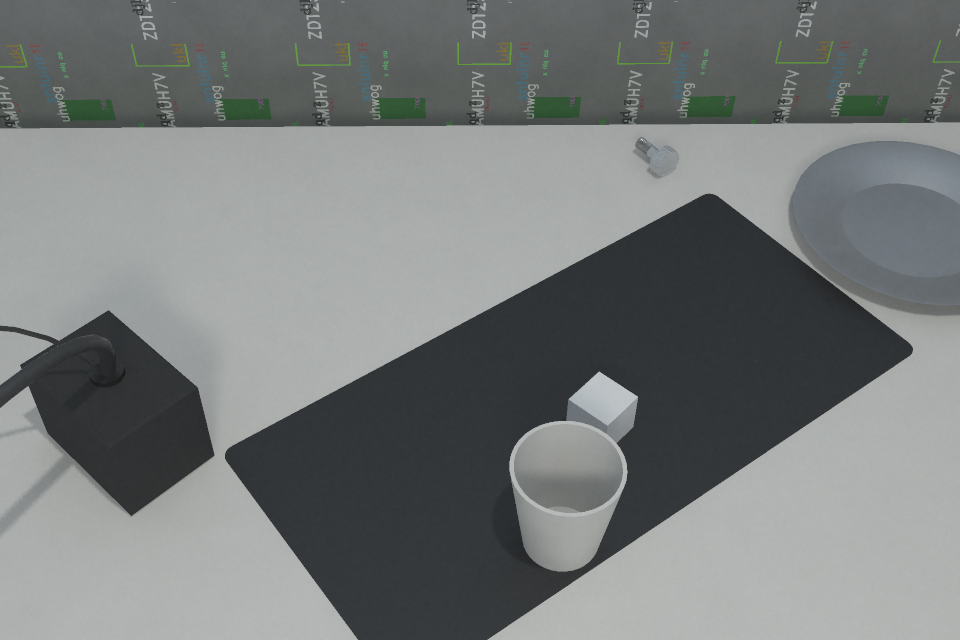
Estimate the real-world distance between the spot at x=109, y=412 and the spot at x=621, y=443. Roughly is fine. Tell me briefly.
39 centimeters or so.
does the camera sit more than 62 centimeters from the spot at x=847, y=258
yes
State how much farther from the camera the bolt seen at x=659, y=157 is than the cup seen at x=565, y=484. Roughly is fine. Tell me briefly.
By about 27 centimeters.
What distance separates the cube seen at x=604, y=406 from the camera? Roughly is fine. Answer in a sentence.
The depth is 95 centimeters.
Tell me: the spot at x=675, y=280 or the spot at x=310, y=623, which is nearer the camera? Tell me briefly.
The spot at x=310, y=623, it seems.
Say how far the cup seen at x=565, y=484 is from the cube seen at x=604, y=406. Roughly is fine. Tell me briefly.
7 centimeters or so.
